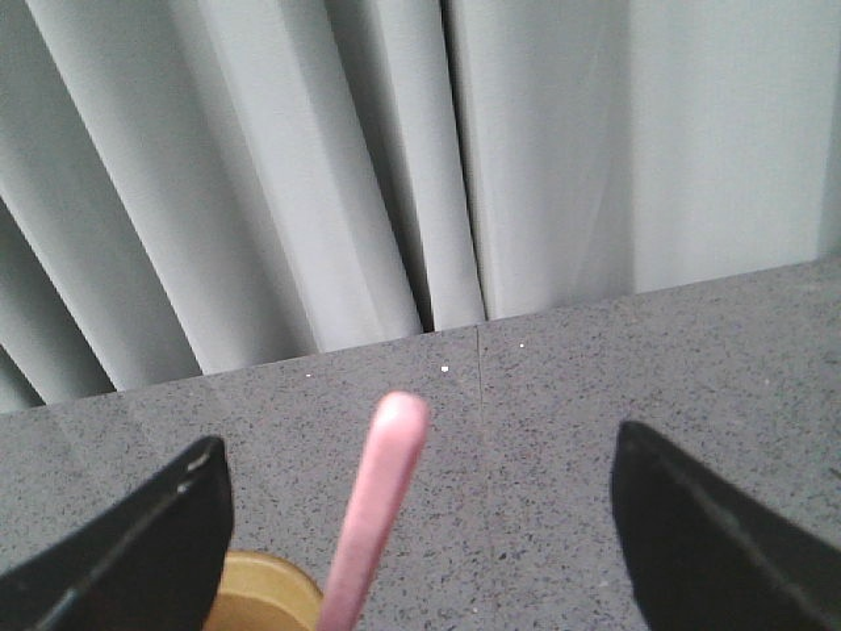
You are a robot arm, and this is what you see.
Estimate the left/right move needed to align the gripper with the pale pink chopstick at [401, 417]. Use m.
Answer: 0.005 m to the left.
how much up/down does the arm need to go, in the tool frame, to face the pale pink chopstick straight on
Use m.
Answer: 0.024 m up.
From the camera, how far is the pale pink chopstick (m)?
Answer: Approximately 0.090 m.
